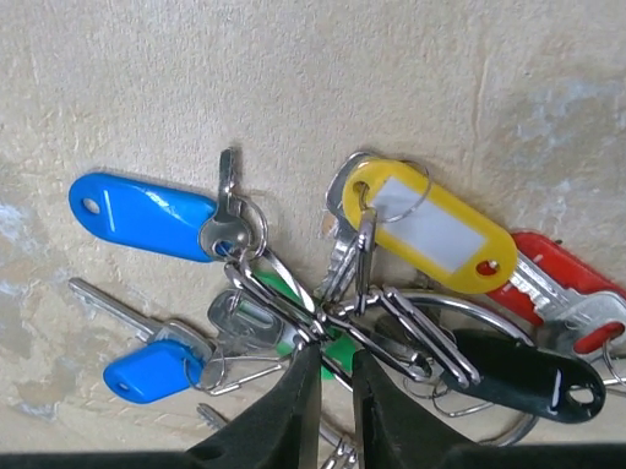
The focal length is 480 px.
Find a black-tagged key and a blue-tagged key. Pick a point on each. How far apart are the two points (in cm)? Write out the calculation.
Black-tagged key: pixel (531, 380), depth ≈ 13.3 cm
Blue-tagged key: pixel (125, 211), depth ≈ 13.6 cm
Gap in the image plane ≈ 12.4 cm
Depth gap = 13.6 − 13.3 = 0.3 cm
Straight-line distance = √(gap in the image plane² + depth gap²) = √(12.4² + 0.3²) = 12.4 cm
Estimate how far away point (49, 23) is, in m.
0.11
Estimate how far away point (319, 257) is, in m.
0.14
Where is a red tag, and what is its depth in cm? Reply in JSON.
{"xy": [559, 262], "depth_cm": 12.5}
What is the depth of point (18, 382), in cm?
20.1
